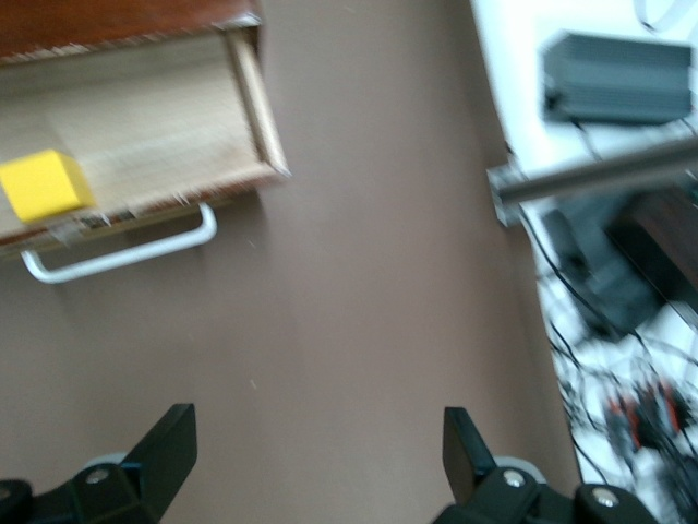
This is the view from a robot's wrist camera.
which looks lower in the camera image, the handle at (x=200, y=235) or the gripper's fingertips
The gripper's fingertips are lower in the camera image.

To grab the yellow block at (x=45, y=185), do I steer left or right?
From what I can see, left.

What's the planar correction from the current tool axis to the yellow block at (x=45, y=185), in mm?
It's 249 millimeters to the left and 104 millimeters up in the gripper's frame.

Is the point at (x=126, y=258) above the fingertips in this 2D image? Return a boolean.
True.

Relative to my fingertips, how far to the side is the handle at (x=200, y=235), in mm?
Around 135 millimeters to the left.

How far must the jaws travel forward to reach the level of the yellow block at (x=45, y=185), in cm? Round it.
The yellow block at (x=45, y=185) is 21 centimeters ahead.

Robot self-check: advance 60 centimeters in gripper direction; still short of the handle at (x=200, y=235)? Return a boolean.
false

